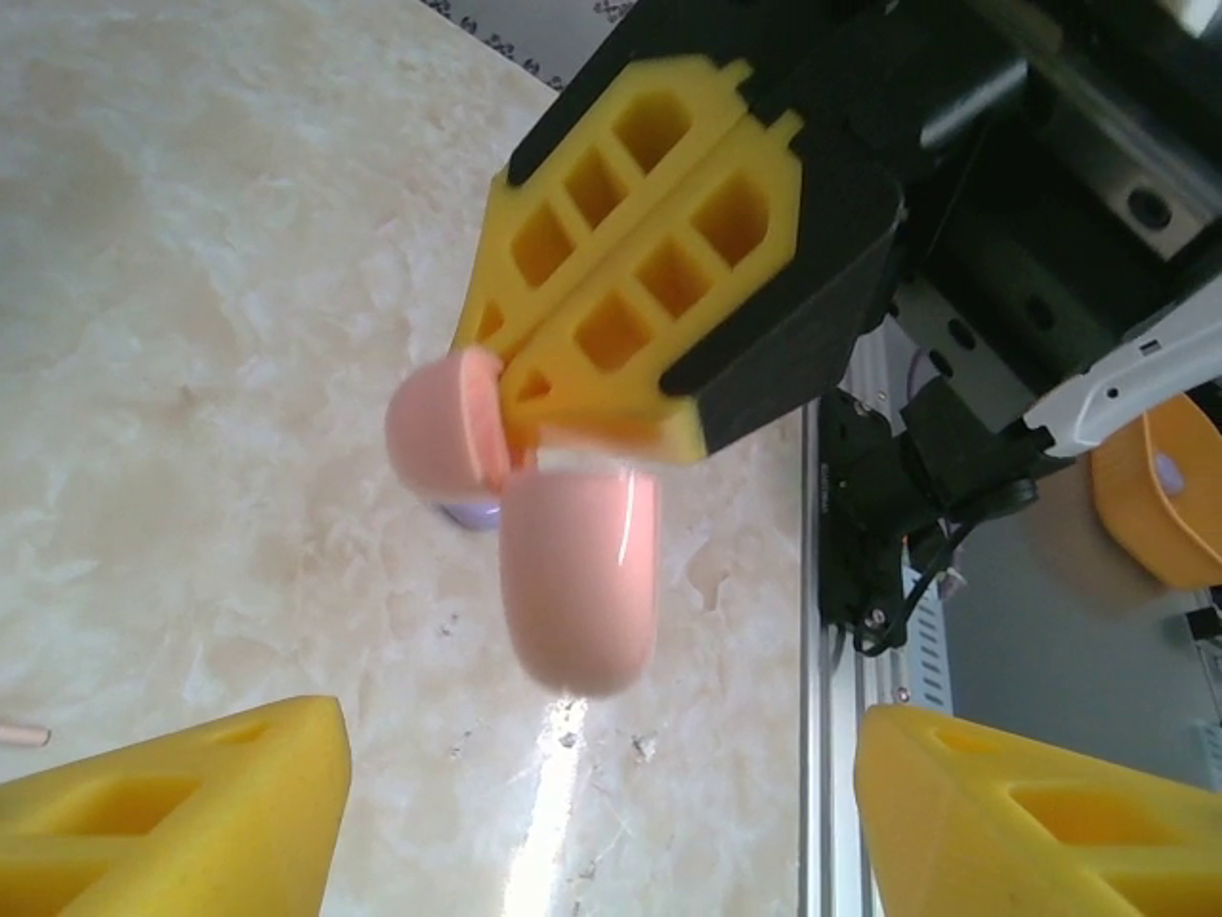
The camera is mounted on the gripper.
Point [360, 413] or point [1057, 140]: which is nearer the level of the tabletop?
point [360, 413]

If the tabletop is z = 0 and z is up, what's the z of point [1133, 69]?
around 311 millimeters

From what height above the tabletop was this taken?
around 325 millimeters

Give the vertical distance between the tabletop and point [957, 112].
around 298 millimeters

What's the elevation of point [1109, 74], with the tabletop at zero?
around 309 millimeters

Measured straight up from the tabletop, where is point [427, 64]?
around 0 millimeters

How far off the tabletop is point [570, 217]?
around 254 millimeters

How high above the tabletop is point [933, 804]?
around 272 millimeters

